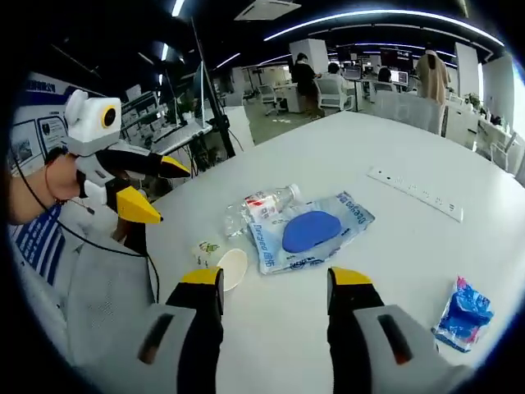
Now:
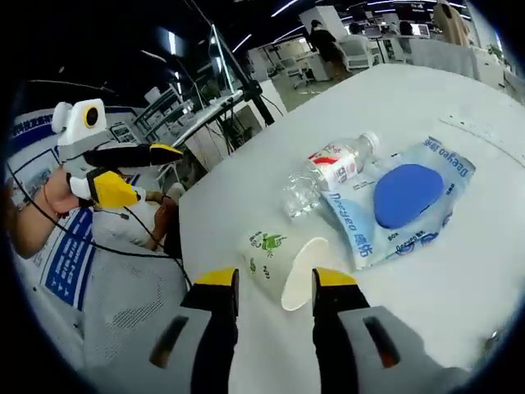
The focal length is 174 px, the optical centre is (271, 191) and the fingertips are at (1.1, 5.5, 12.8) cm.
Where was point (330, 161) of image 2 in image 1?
[257, 203]
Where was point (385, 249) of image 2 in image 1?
[282, 264]
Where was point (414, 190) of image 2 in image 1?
[314, 229]
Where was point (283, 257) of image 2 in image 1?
[215, 257]
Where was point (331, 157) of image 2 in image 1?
[259, 201]
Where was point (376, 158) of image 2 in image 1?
[297, 202]
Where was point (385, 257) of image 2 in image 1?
[282, 269]
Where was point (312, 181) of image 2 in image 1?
[244, 215]
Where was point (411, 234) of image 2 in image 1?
[303, 257]
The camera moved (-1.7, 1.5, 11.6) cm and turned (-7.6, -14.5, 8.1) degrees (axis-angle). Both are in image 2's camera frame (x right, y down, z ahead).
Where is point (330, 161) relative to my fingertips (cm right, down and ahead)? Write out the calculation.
Same point in image 1: (257, 203)
Lens distortion: too large to triangulate
Estimated depth ≈ 20.2 cm
Right of the camera ≈ 7.2 cm
Down from the camera ≈ -3.7 cm
Offset = (right, down, depth) − fingertips = (7.2, -3.7, 20.2) − (1.1, 5.5, 12.8) = (6.1, -9.2, 7.4) cm
Between the fingers? no
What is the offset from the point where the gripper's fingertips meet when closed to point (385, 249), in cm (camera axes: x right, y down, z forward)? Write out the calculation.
Same point in image 1: (282, 264)
Lens distortion: too large to triangulate
Estimated depth ≈ 13.9 cm
Right of the camera ≈ 11.4 cm
Down from the camera ≈ 5.7 cm
Offset = (right, down, depth) − fingertips = (11.4, 5.7, 13.9) − (1.1, 5.5, 12.8) = (10.3, 0.2, 1.1) cm
Between the fingers? no
